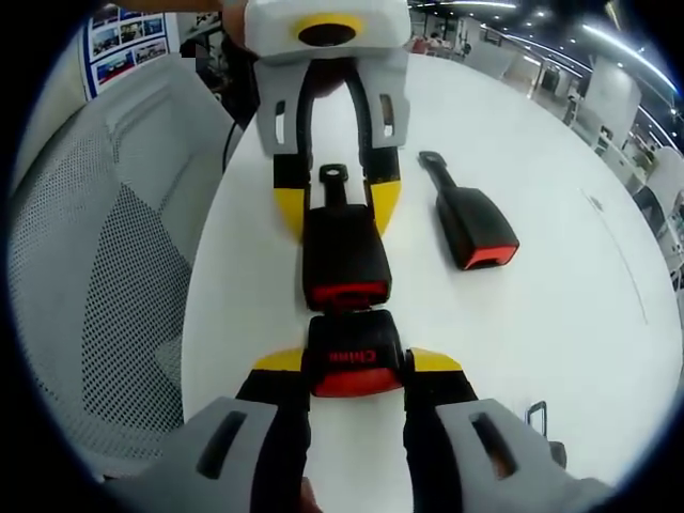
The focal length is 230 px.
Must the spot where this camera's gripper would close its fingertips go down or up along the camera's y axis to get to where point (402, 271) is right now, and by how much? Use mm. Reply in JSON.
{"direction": "up", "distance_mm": 51}

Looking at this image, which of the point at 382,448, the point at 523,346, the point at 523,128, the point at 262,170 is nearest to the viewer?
the point at 382,448

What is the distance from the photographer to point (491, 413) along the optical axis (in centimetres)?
4.9

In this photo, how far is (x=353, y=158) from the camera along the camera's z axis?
24.1cm

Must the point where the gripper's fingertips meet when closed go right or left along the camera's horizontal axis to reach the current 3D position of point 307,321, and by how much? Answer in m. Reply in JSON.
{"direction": "left", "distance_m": 0.031}

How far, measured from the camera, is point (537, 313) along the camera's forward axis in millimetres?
143

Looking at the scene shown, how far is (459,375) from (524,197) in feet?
0.909

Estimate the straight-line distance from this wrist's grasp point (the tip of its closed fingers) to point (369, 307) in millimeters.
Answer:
34

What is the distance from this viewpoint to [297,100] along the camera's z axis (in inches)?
4.12

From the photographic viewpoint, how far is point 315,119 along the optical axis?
0.308m

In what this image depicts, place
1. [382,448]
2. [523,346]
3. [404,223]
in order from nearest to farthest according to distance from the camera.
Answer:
1. [382,448]
2. [523,346]
3. [404,223]

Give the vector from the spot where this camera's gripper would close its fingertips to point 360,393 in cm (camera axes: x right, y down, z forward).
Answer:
(0.2, 1.0, -2.2)

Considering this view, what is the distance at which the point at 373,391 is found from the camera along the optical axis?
0.340 feet

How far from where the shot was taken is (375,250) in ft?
0.449

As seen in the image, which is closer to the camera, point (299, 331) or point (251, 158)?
point (299, 331)

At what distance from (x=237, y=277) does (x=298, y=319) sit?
2.36 inches

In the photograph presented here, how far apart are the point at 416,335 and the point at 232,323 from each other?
0.125 m

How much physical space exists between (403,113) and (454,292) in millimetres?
129

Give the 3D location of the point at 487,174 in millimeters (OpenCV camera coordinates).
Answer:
(184, -109, 246)

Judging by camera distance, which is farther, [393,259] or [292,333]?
[393,259]

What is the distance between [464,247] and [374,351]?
9.8cm

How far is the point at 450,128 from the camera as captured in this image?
30.4 cm

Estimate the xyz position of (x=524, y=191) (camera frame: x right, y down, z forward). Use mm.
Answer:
(244, -91, 237)

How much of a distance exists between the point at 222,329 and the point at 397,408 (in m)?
0.126

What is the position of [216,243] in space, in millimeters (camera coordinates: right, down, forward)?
(-117, -12, 177)

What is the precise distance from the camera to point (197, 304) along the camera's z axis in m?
0.145

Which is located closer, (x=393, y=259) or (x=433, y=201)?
(x=393, y=259)
